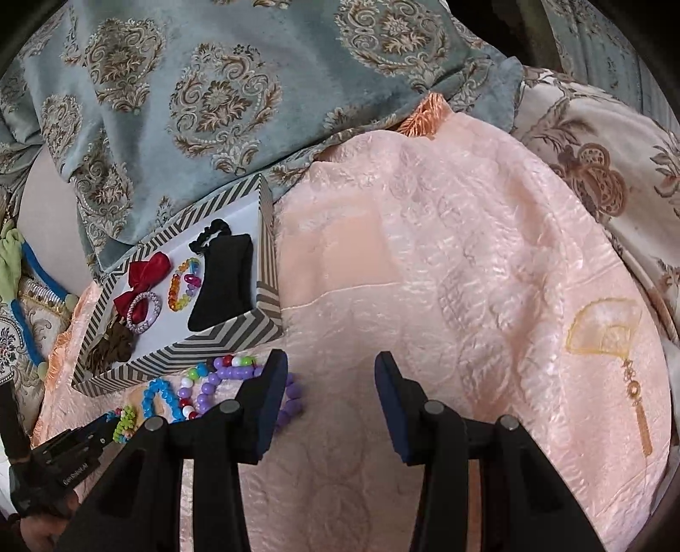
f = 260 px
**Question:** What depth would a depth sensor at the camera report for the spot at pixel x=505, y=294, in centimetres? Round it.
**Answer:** 12 cm

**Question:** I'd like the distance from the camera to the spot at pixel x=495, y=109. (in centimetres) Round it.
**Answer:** 25 cm

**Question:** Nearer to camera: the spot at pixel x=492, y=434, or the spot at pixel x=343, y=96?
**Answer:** the spot at pixel x=492, y=434

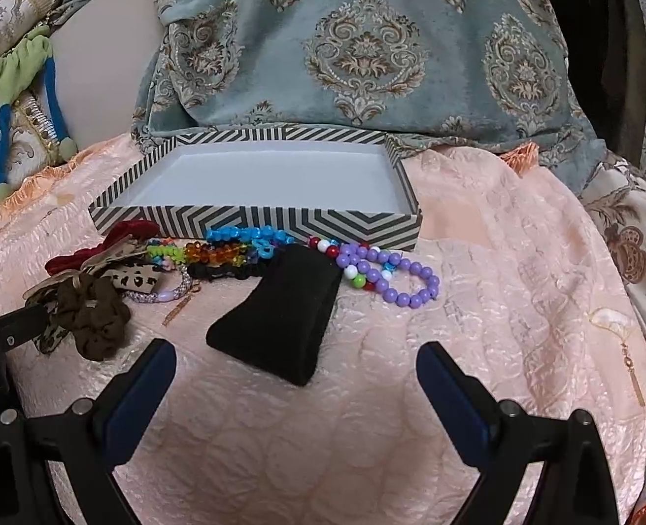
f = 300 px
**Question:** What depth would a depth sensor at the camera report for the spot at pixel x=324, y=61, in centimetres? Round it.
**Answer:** 44 cm

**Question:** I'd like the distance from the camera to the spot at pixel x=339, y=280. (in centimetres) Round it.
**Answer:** 22 cm

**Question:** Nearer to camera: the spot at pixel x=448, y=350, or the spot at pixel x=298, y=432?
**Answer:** the spot at pixel x=298, y=432

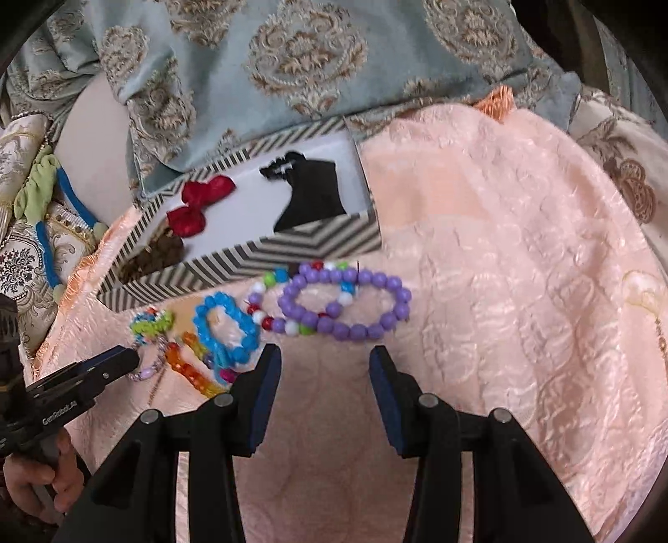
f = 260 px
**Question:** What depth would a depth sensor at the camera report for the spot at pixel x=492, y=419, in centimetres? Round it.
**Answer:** 6 cm

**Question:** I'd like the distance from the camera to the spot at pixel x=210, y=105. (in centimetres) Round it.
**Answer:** 36 cm

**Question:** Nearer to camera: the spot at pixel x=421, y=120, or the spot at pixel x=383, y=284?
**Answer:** the spot at pixel x=383, y=284

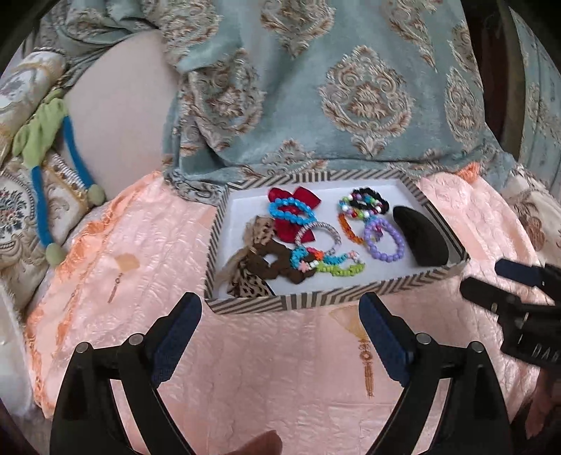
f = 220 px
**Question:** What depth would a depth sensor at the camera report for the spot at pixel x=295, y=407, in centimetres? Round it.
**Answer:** 14 cm

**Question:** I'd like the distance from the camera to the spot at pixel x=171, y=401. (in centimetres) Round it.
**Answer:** 14 cm

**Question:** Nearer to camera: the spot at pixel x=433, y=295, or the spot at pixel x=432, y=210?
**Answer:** the spot at pixel x=433, y=295

